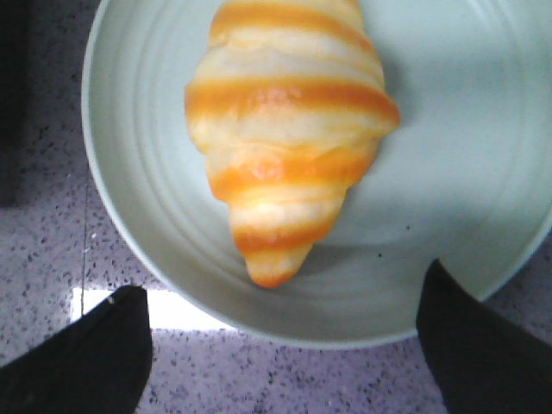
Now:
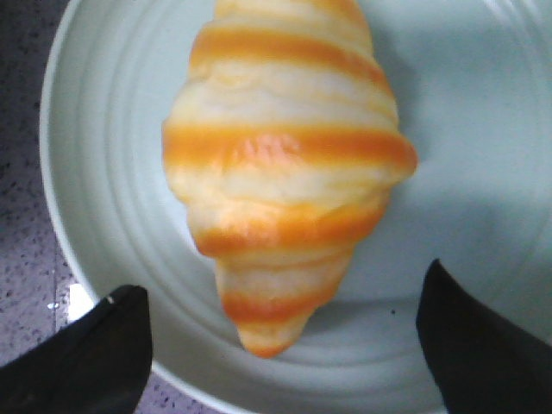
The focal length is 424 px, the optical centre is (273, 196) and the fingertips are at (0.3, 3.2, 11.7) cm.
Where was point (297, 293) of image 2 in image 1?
[297, 226]
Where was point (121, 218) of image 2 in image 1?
[146, 173]
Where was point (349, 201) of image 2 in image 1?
[342, 143]
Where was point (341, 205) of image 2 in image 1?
[336, 147]
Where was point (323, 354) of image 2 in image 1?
[319, 288]
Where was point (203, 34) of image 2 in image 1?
[223, 7]
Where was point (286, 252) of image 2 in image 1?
[289, 187]
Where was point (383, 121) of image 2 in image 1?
[371, 79]
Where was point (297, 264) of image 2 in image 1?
[298, 199]
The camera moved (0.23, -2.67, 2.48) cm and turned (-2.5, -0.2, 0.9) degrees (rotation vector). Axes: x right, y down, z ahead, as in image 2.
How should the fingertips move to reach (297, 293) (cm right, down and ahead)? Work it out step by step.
In image 1: (297, 226)
Lens distortion: small
With the camera's turn undone = (297, 226) rotated by (2.5, 0.2, -0.9) degrees = (299, 207)
Disparity in y = 207 − 293 = -86 px
Pixels from centre = 207 − 196 = 11 px
Depth = (focal length × move down − pixels from centre × move ahead) ÷ disparity = (424 × (-2.67) − 11 × 2.48) ÷ (-86) = (-1132.08 − 27.28) ÷ (-86) = -1159.36 ÷ (-86) = 13.5 cm
Right of the camera = (x − centre x) × depth ÷ focal length = (297 − 273) × 13.5 ÷ 424 = 0.8 cm
Down from the camera = (y − centre y) × depth ÷ focal length = (293 − 196) × 13.5 ÷ 424 = 3.1 cm
Offset = (right, down, depth) − fingertips = (0.8, 3.1, 13.5) − (0.3, 3.2, 11.7) = (0.5, -0.1, 1.8) cm
Between the fingers? no
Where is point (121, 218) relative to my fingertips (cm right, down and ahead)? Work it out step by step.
In image 1: (146, 173)
Lens distortion: small
With the camera's turn undone = (146, 173) rotated by (2.5, 0.2, -0.9) degrees = (147, 156)
Disparity in y = 156 − 218 = -62 px
Pixels from centre = 156 − 196 = -40 px
Depth = (focal length × move down − pixels from centre × move ahead) ÷ disparity = (424 × (-2.67) − (-40) × 2.48) ÷ (-62) = (-1132.08 − (-99.2)) ÷ (-62) = -1032.88 ÷ (-62) = 16.7 cm
Right of the camera = (x − centre x) × depth ÷ focal length = (121 − 273) × 16.7 ÷ 424 = -6.0 cm
Down from the camera = (y − centre y) × depth ÷ focal length = (218 − 196) × 16.7 ÷ 424 = 0.9 cm
Offset = (right, down, depth) − fingertips = (-6.0, 0.9, 16.7) − (0.3, 3.2, 11.7) = (-6.3, -2.3, 5.0) cm
Between the fingers? no
